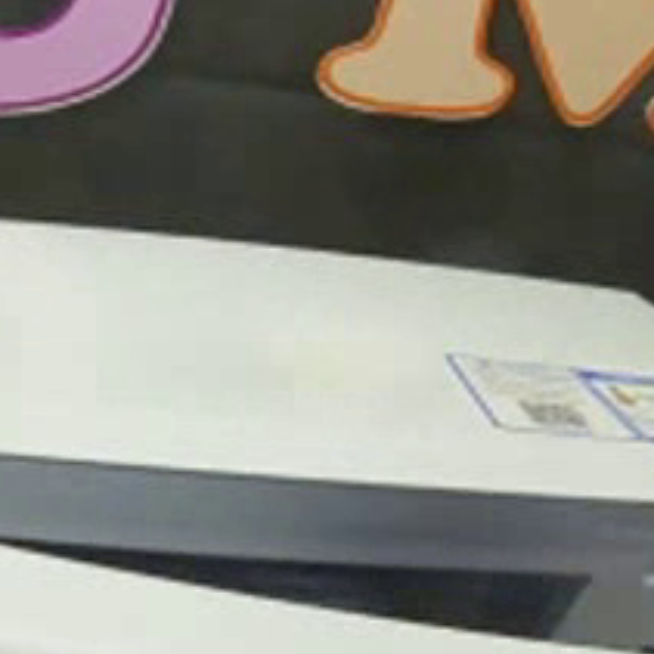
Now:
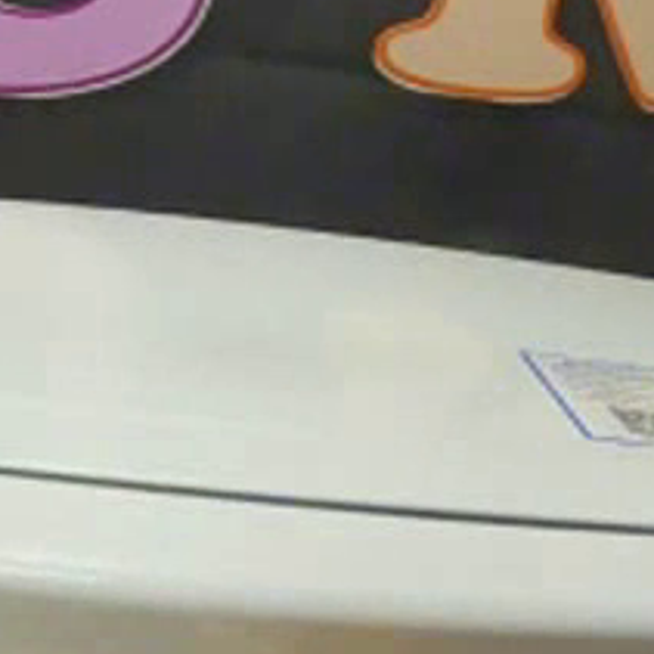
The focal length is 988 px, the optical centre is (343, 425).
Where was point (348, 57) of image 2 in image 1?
[293, 77]
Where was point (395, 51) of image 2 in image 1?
[336, 71]
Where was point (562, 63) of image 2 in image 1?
[491, 81]
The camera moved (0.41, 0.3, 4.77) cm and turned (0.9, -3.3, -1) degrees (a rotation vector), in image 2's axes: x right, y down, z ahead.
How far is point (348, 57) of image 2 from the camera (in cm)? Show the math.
Match in image 1: (293, 77)
Lens distortion: too large to triangulate
Estimated depth ≈ 52.1 cm
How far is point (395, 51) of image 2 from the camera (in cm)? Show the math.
Match in image 1: (336, 71)
Lens distortion: too large to triangulate
Estimated depth ≈ 51.3 cm
